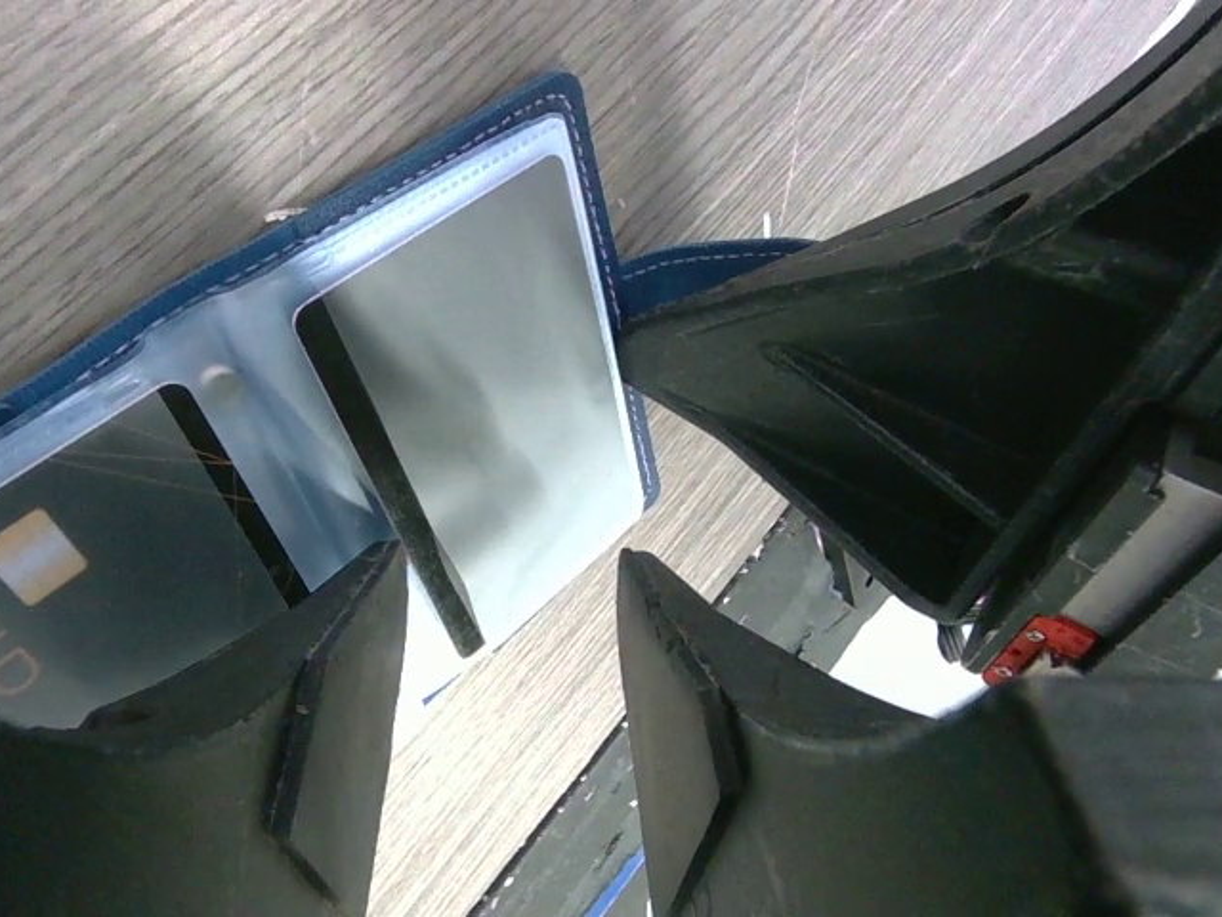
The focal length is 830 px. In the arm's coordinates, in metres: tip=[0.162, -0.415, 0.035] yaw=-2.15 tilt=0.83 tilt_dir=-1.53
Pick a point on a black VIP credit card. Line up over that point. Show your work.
Black VIP credit card: pixel (109, 568)
Where the gripper would land: (463, 536)
Error right in the picture: about -0.061 m
Error up in the picture: about 0.018 m (measured in the arm's xy plane; from this camera angle, the point appears below the landing spot)
Picture right, in the arm's axes = (cos(yaw), sin(yaw)) = (cos(-2.15), sin(-2.15)) = (-0.547, -0.837)
Picture up, in the arm's axes = (-sin(yaw), cos(yaw)) = (0.837, -0.547)
Move = error right * picture right + error up * picture up = -0.061 * (-0.547, -0.837) + 0.018 * (0.837, -0.547) = (0.048, 0.041) m
Goal = tip + move = (0.162, -0.415) + (0.048, 0.041) = (0.210, -0.374) m
Length of the move = sqrt(0.048^2 + 0.041^2) = 0.063 m
Lined up to begin with (within 0.02 m)? 0.063 >= 0.02, so no
